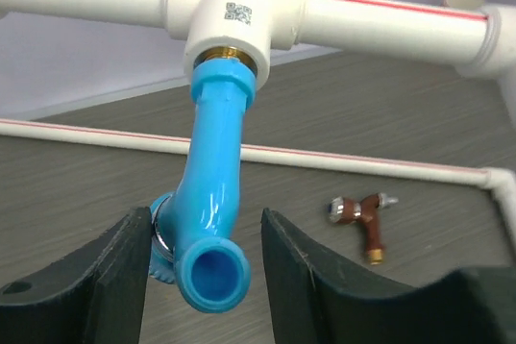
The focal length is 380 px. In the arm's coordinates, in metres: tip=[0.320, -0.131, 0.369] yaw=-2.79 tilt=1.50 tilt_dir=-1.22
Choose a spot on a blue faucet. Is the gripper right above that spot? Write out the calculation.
Blue faucet: at (212, 196)
Going straight down, the gripper lands at: (206, 215)
Offset right in the picture ≈ 0.001 m
Offset up in the picture ≈ -0.008 m (as if seen from straight overhead; perspective puts the point's pixel above the landing spot)
Picture right, in the arm's axes = (cos(yaw), sin(yaw)) = (cos(-2.79), sin(-2.79)) = (-0.939, -0.344)
Picture up, in the arm's axes = (-sin(yaw), cos(yaw)) = (0.344, -0.939)
Move = offset right × picture right + offset up × picture up = 0.001 × (-0.939, -0.344) + (-0.008) × (0.344, -0.939) = (-0.004, 0.007) m
New position = tip + move = (0.320, -0.131) + (-0.004, 0.007) = (0.316, -0.124) m
Length of the move = √((-0.004)² + 0.007²) = 0.008 m
Lined up (within 0.02 m)? 0.008 < 0.02, so yes
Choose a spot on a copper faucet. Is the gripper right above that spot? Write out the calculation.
Copper faucet: at (360, 215)
Going straight down, the gripper lands at: (206, 215)
Offset right in the picture ≈ 0.225 m
Offset up in the picture ≈ 0.182 m
Picture right, in the arm's axes = (cos(yaw), sin(yaw)) = (cos(-2.79), sin(-2.79)) = (-0.939, -0.344)
Picture up, in the arm's axes = (-sin(yaw), cos(yaw)) = (0.344, -0.939)
Move = offset right × picture right + offset up × picture up = 0.225 × (-0.939, -0.344) + 0.182 × (0.344, -0.939) = (-0.149, -0.248) m
New position = tip + move = (0.320, -0.131) + (-0.149, -0.248) = (0.171, -0.379) m
Length of the move = √((-0.149)² + (-0.248)²) = 0.289 m
Lined up (within 0.02 m)? 0.289 ≥ 0.02, so no
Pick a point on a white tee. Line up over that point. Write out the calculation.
White tee: at (233, 18)
Going straight down, the gripper lands at: (206, 215)
Offset right in the picture ≈ 0.010 m
Offset up in the picture ≈ 0.068 m
Picture right, in the arm's axes = (cos(yaw), sin(yaw)) = (cos(-2.79), sin(-2.79)) = (-0.939, -0.344)
Picture up, in the arm's axes = (-sin(yaw), cos(yaw)) = (0.344, -0.939)
Move = offset right × picture right + offset up × picture up = 0.010 × (-0.939, -0.344) + 0.068 × (0.344, -0.939) = (0.014, -0.067) m
New position = tip + move = (0.320, -0.131) + (0.014, -0.067) = (0.334, -0.198) m
Length of the move = √(0.014² + (-0.067)²) = 0.068 m
Lined up to begin with (within 0.02 m)? 0.068 ≥ 0.02, so no
